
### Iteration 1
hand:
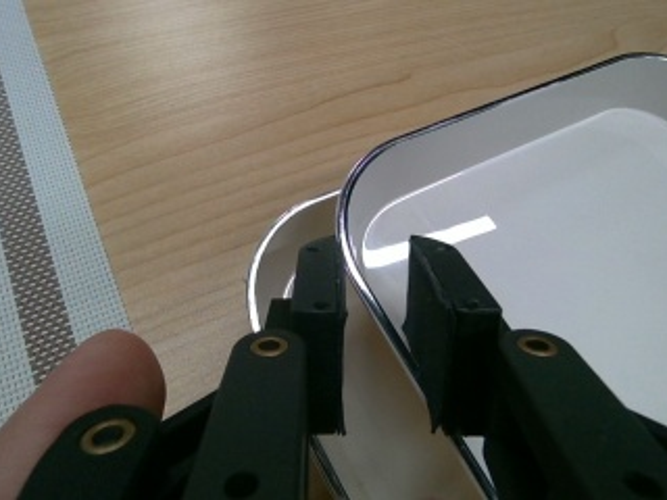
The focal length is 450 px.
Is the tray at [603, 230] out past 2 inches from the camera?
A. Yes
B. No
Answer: A.
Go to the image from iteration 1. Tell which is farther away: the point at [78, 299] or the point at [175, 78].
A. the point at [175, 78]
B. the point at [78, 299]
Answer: A.
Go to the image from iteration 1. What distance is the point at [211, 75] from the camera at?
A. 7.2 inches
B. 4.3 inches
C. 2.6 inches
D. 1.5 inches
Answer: A.

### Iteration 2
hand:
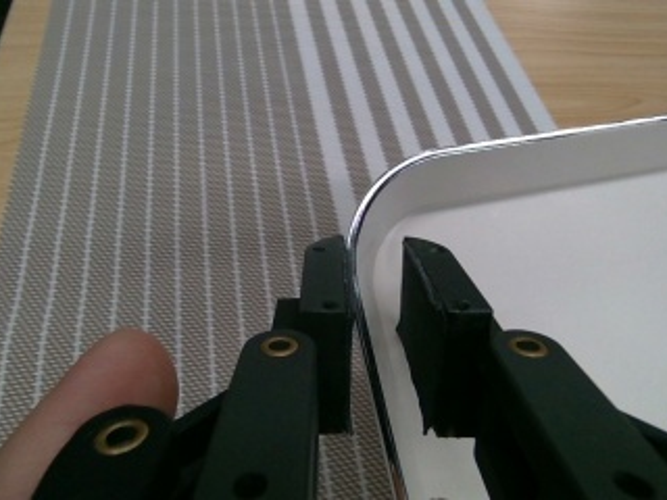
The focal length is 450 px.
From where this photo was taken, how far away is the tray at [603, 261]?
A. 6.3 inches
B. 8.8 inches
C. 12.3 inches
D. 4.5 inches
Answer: A.
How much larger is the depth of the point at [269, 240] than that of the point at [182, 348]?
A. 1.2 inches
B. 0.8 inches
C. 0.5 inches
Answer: A.
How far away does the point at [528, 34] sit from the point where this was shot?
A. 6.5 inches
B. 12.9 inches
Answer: B.
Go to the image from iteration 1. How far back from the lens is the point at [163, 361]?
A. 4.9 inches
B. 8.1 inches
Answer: A.
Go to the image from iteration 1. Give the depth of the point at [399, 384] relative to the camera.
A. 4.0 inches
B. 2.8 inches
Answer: A.
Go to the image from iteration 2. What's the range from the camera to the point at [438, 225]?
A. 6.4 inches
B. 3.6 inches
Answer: A.
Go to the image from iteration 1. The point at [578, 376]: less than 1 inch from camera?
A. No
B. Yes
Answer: A.
